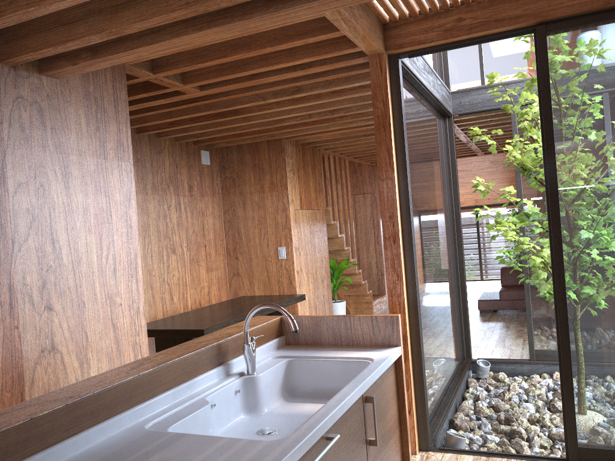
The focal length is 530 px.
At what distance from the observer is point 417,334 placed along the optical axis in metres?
3.06

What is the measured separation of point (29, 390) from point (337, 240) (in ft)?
16.8

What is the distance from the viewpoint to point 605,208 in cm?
265

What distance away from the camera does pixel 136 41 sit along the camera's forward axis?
213 centimetres

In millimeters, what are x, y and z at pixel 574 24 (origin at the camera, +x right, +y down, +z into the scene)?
(1292, -1048, 2664)

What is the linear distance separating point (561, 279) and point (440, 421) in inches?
51.9

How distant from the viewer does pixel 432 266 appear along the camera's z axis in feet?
12.8

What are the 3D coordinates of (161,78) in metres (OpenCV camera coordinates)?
(-0.92, -0.92, 3.16)

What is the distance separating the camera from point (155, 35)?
2.09 meters

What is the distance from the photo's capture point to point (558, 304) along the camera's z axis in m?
2.73

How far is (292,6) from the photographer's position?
186 centimetres

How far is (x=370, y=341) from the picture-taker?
230 cm

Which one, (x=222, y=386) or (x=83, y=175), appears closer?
(x=222, y=386)

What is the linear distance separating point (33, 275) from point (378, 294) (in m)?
6.90

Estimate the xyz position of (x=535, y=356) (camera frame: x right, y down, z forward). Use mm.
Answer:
(1949, 1091, 4734)

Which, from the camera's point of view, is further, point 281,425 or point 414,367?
point 414,367

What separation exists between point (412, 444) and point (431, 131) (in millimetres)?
2390

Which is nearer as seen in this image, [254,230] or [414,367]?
[414,367]

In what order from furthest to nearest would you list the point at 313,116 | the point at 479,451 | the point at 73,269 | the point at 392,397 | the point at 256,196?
the point at 256,196, the point at 313,116, the point at 479,451, the point at 73,269, the point at 392,397

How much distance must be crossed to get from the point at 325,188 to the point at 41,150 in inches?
262

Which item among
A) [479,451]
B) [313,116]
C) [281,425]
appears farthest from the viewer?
[313,116]

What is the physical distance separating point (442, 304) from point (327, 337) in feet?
6.58

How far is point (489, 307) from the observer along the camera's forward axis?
7250mm
